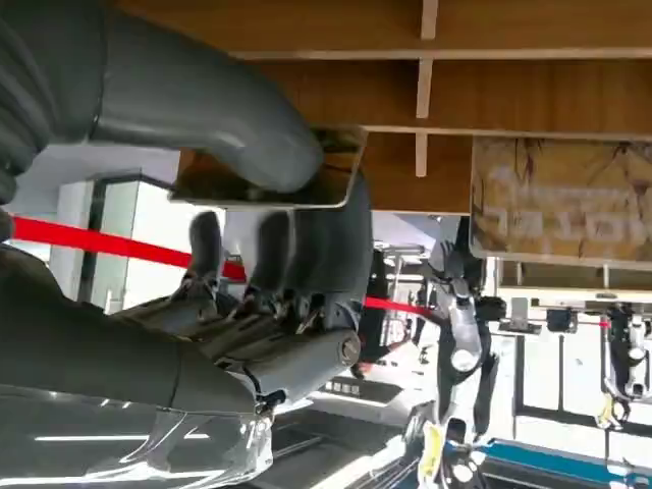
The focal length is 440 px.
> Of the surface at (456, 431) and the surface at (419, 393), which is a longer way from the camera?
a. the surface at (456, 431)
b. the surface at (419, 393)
b
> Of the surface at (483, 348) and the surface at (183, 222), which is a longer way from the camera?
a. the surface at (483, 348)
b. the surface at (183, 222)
b
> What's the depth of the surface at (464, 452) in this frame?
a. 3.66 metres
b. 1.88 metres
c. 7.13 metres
b
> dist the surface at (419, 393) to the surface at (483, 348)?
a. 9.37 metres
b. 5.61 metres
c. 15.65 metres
b
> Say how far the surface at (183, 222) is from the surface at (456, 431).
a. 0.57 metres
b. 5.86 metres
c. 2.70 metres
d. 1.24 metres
c
